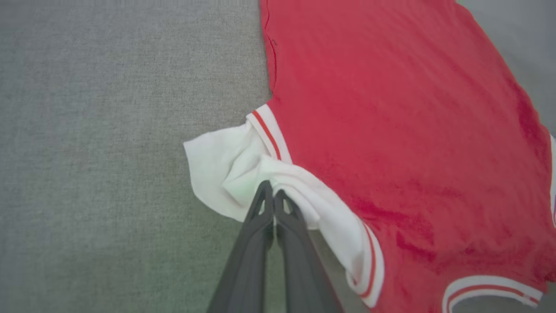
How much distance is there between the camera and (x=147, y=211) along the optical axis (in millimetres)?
137

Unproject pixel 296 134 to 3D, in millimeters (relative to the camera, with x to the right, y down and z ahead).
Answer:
(14, -13, 164)

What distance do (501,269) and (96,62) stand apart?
35.9 cm

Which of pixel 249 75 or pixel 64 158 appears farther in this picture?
pixel 249 75

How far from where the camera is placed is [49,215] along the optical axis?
127mm

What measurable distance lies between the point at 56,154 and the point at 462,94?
36.6 centimetres

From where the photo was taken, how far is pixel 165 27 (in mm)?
188

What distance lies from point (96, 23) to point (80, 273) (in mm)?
195

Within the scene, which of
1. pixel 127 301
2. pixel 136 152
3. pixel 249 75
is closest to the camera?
pixel 127 301

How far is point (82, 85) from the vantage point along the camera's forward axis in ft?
0.504

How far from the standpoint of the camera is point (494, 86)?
9.37 inches

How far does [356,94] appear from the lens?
19.4 cm

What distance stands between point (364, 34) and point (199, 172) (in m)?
0.225

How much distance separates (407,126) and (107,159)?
241 mm

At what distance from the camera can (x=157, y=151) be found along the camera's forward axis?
151 mm

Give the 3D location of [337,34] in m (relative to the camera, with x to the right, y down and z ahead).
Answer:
(0.063, -0.122, 0.222)

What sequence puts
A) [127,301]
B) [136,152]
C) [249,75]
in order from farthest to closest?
[249,75] > [136,152] > [127,301]

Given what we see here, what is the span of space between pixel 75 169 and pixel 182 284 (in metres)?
0.104

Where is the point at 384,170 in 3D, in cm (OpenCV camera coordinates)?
(8.6, 1.6, 16.9)

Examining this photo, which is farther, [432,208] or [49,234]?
[432,208]

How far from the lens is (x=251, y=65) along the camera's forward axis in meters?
0.194

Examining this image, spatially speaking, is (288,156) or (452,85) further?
(452,85)

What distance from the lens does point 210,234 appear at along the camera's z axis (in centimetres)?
13.8
